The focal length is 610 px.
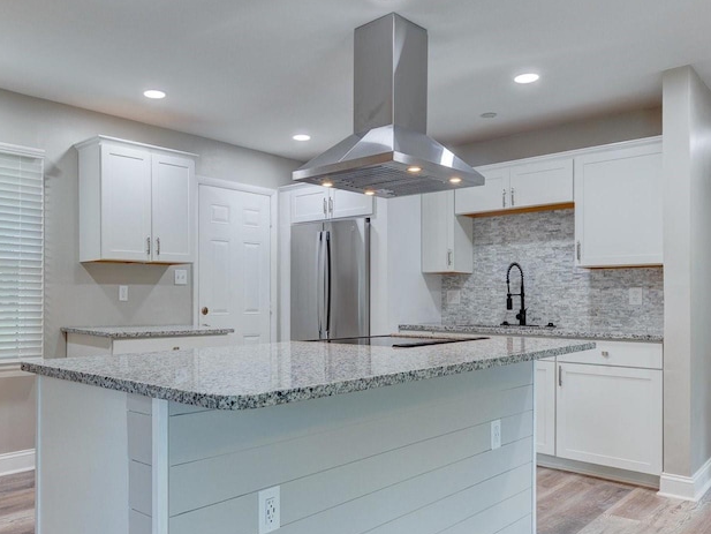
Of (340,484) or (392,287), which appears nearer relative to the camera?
(340,484)

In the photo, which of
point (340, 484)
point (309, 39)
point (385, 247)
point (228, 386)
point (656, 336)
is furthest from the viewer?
point (385, 247)

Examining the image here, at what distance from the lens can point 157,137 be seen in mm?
4683

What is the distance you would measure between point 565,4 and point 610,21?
330 mm

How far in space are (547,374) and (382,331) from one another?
1224 millimetres

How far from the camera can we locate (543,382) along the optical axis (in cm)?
428

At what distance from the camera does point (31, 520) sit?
9.46 feet

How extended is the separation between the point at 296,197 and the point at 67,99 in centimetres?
213

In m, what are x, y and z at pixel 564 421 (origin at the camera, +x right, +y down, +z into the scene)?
(1.36, 1.03, 4.17)

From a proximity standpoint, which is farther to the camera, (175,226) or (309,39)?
(175,226)

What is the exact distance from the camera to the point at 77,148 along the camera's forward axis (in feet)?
13.6

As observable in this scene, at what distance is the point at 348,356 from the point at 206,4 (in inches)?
69.0

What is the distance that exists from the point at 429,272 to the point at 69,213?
285cm

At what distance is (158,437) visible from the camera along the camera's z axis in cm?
137

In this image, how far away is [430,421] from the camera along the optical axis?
7.57ft

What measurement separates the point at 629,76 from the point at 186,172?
2948mm

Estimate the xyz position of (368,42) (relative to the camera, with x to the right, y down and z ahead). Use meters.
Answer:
(0.05, -1.07, 3.05)

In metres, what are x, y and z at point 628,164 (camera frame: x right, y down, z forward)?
(1.71, -0.64, 4.16)

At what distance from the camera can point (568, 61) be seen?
365 centimetres

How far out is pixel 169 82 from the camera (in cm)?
373

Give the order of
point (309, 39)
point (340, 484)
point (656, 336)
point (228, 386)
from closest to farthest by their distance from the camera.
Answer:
point (228, 386) < point (340, 484) < point (309, 39) < point (656, 336)

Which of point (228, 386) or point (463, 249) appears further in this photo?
point (463, 249)

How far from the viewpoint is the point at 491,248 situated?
5234 millimetres
